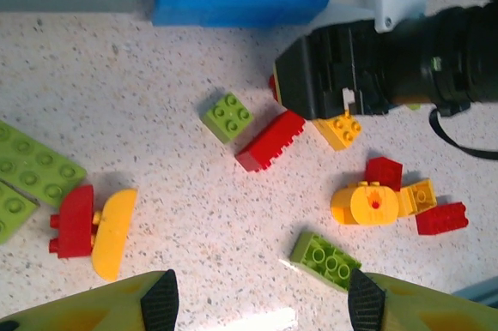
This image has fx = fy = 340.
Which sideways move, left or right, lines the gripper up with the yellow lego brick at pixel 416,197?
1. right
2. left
1
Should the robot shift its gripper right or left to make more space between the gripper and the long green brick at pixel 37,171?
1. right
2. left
1
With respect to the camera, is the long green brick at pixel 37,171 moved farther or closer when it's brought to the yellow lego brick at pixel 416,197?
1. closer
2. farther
2
